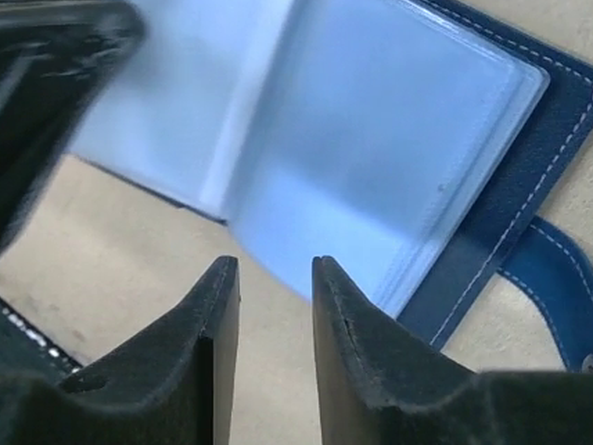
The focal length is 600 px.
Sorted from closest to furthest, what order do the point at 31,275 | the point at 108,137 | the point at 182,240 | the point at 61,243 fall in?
the point at 108,137 → the point at 182,240 → the point at 61,243 → the point at 31,275

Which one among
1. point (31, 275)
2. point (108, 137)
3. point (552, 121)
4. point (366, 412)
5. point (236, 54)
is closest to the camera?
point (366, 412)

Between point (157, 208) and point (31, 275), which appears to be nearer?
point (157, 208)

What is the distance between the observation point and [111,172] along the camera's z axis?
218mm

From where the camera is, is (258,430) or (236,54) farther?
(258,430)

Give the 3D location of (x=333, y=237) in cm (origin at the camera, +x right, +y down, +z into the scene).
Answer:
(1.1, 0.5, 18.6)

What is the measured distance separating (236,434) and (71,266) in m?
0.109

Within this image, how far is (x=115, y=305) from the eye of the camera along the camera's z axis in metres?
0.276

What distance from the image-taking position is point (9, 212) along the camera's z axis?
0.151 meters

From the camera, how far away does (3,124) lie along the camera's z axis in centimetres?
14.4

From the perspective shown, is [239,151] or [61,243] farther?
[61,243]

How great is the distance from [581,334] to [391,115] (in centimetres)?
7.3

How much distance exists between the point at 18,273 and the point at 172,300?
10.8 cm

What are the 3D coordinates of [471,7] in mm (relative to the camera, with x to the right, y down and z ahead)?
(44, -55, 152)

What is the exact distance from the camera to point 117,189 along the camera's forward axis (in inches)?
9.72

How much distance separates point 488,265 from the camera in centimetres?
17.1

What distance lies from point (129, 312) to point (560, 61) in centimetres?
20.6

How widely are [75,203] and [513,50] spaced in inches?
7.64

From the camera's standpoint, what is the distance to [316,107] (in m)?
0.172

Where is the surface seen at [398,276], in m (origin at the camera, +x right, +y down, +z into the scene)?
(0.030, 0.016, 0.181)

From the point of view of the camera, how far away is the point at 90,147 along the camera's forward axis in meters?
0.213

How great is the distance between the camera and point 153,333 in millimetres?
95

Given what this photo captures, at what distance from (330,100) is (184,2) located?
54 mm
